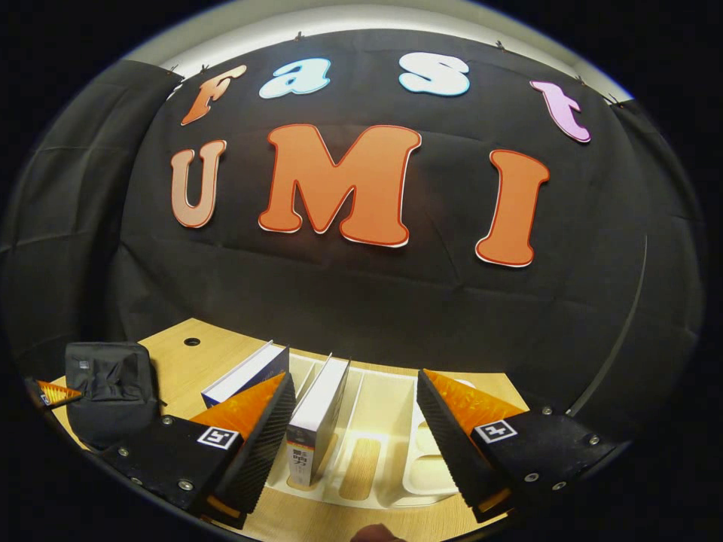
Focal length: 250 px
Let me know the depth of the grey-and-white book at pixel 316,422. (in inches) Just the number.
6.4
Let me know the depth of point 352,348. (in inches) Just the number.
24.6
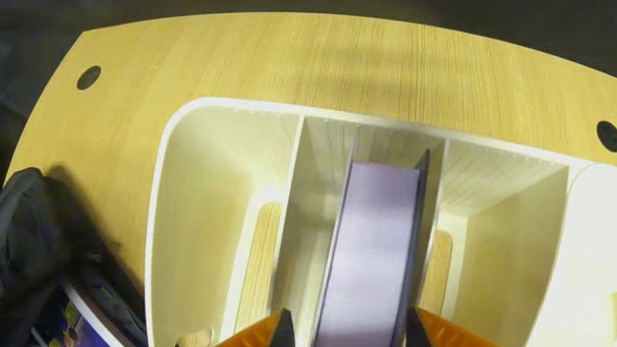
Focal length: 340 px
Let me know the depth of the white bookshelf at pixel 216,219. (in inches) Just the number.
11.1
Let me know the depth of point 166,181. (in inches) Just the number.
7.8
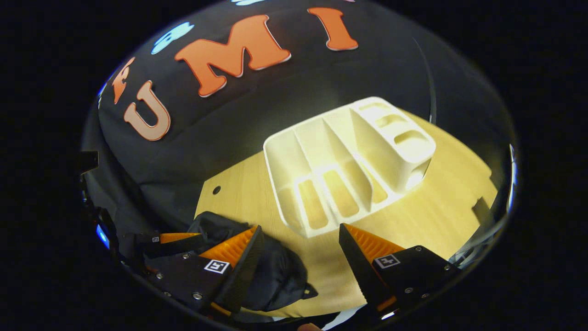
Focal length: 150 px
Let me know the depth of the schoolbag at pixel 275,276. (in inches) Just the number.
8.8
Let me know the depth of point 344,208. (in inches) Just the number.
13.1
